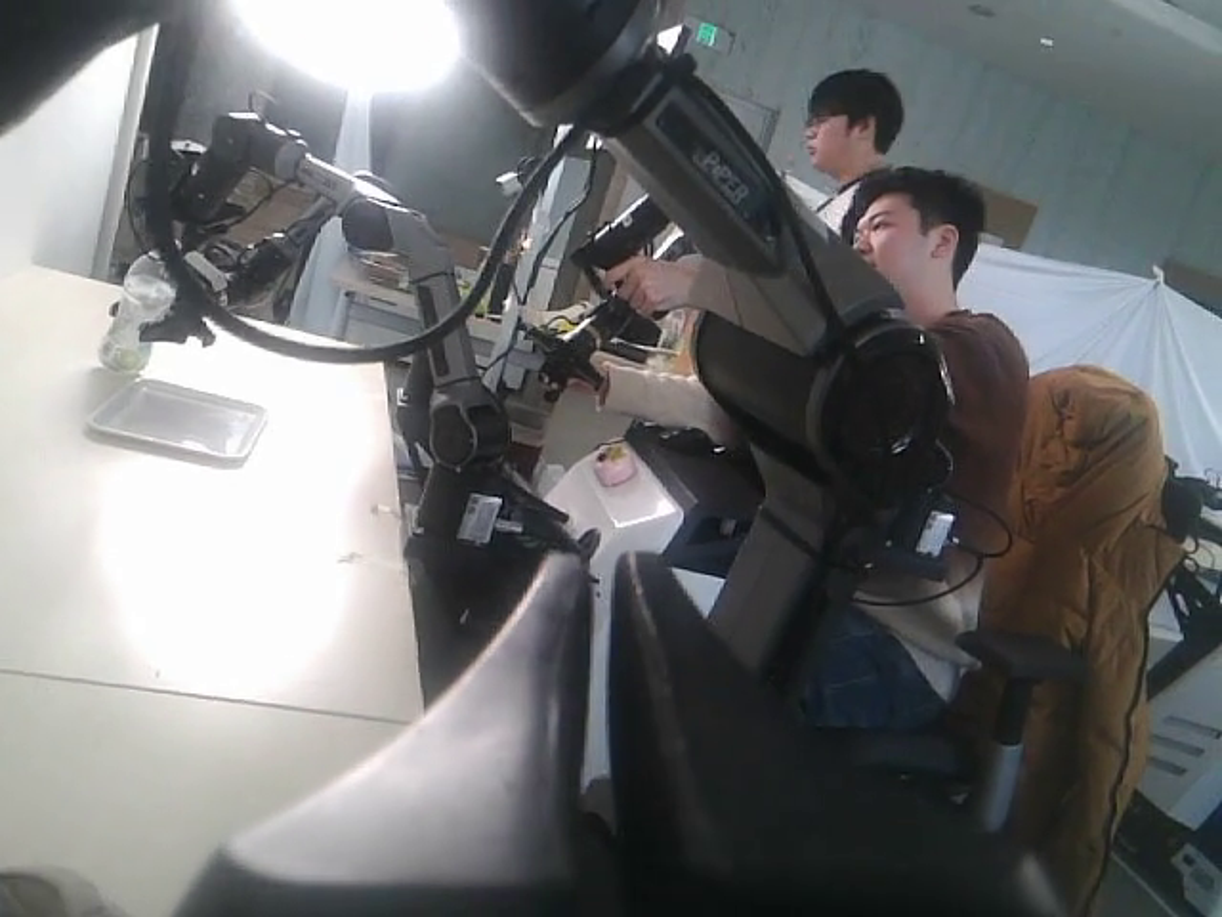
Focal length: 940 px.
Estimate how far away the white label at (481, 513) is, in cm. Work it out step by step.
True span ≈ 5.3 cm
Endpoints: (472, 544), (487, 495)
Span in the image = √((487 − 472)² + (544 − 495)²) = 51 px
Distance from the camera = focal length × true span ÷ span in the image = 940 × 5.3 ÷ 51 = 97.7 cm
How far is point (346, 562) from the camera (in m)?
0.844
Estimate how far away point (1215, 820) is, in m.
1.451
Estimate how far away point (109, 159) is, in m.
1.571
